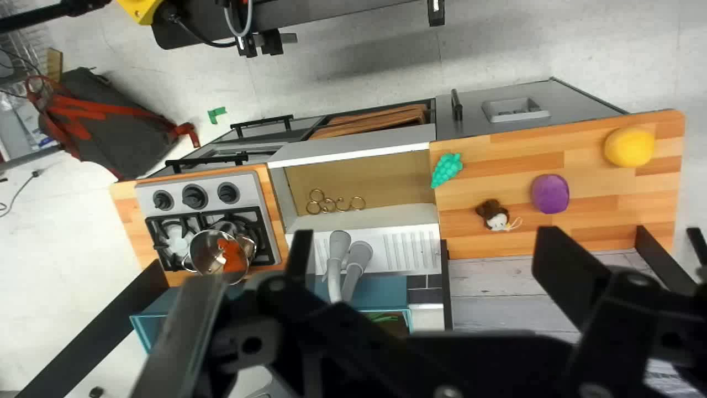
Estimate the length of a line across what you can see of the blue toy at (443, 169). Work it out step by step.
Real span ≈ 7.4 cm
Endpoints: (430, 183), (459, 154)
Apparent span = sqrt((459 - 430)^2 + (183 - 154)^2) = 41 px
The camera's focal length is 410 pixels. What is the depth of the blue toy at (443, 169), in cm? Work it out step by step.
Distance = focal length * real span / apparent span = 410 * 7.4 / 41 = 74.0 cm
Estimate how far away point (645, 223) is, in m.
0.703
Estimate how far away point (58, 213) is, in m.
1.759
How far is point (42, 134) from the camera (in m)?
1.466
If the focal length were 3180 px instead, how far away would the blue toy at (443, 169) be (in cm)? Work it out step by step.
Distance = focal length * real span / apparent span = 3180 * 7.4 / 41 = 574.0 cm
